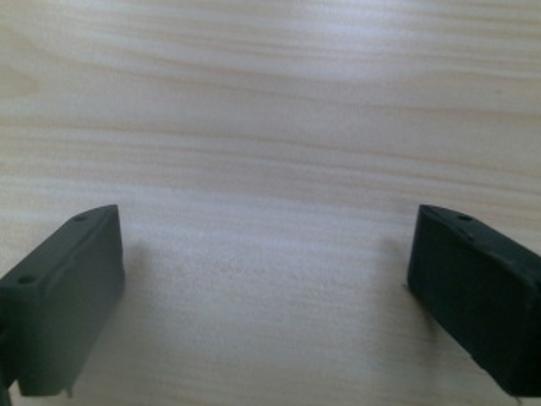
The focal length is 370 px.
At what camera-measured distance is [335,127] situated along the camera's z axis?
133 millimetres

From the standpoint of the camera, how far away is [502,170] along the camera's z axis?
0.137 m

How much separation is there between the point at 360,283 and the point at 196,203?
0.056m

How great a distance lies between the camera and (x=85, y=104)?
12.4 cm

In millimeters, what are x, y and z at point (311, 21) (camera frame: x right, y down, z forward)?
(16, -74, 151)

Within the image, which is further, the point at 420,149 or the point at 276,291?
the point at 420,149

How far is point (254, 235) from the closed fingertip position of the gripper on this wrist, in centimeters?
0.5

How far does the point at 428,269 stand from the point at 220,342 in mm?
57

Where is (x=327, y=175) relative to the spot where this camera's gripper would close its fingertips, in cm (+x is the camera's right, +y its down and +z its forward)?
(2.1, -1.6, 1.4)

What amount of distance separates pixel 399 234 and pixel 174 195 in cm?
7.3

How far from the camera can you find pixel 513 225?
0.128 meters

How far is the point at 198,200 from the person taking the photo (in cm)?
11.5

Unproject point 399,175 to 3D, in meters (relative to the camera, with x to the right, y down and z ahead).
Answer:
(0.044, -0.009, 0.130)

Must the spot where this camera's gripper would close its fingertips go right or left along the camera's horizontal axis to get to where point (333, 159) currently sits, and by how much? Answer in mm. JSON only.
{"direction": "right", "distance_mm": 24}

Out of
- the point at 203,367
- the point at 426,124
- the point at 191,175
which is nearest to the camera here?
the point at 203,367

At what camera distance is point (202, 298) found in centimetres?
10.5

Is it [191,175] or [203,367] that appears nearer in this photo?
[203,367]

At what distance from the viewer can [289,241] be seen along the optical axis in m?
0.116

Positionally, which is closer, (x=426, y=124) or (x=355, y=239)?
(x=355, y=239)

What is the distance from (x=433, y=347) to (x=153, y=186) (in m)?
0.096

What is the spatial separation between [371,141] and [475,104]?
47 mm

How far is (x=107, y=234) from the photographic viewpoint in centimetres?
7.9

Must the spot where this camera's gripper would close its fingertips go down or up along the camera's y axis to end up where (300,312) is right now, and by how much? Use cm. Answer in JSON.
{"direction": "down", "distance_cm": 2.5}

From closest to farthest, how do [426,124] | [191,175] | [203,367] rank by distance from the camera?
1. [203,367]
2. [191,175]
3. [426,124]

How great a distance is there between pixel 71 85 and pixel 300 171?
8.8 centimetres

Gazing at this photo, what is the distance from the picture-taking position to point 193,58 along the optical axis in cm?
13.7

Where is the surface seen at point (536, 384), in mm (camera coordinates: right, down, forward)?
(47, 32, 70)
